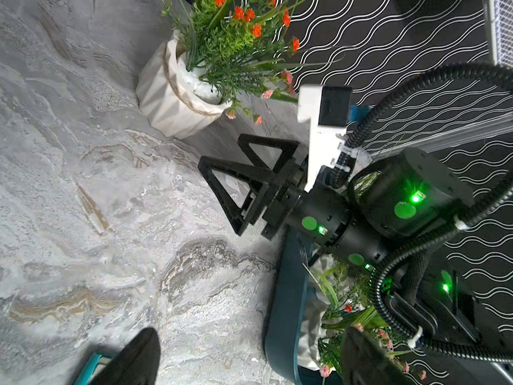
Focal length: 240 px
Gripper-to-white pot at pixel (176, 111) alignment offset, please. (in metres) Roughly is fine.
left by 0.08 and up by 0.06
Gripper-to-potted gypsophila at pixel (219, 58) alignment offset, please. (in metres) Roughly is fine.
left by 0.03 and up by 0.10
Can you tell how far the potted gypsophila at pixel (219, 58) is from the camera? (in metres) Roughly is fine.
0.22
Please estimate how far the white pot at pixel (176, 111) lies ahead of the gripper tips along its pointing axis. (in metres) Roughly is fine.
0.21
